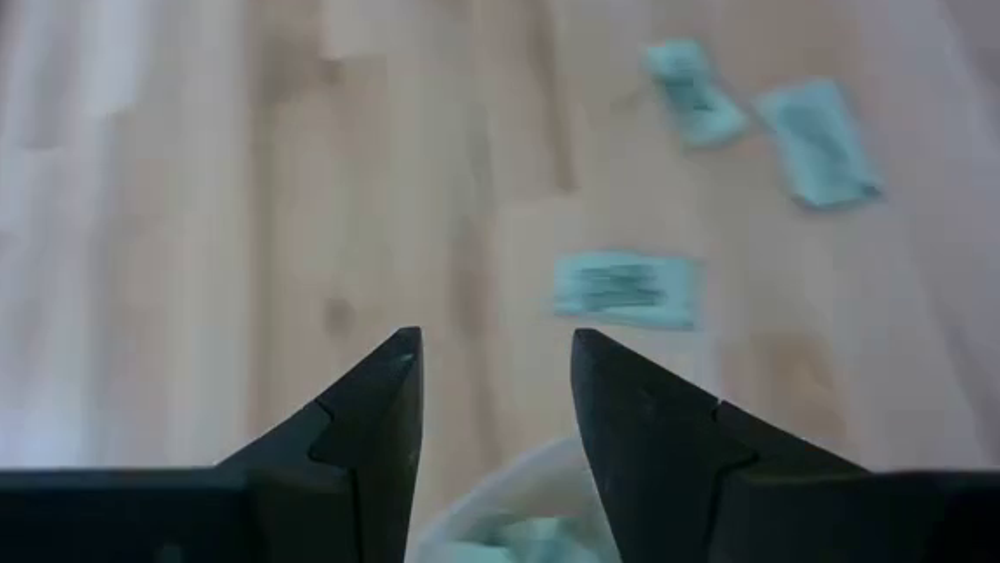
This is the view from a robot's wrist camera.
Input: How wide is the green packet at pixel (x=711, y=121) from the gripper's point of view? [centimeters] Roughly is fine.
Output: 3 centimeters
Input: How far is the green packet at pixel (x=711, y=121) from me, looking through this camera? [centimeters] Roughly is fine.
Output: 27 centimeters
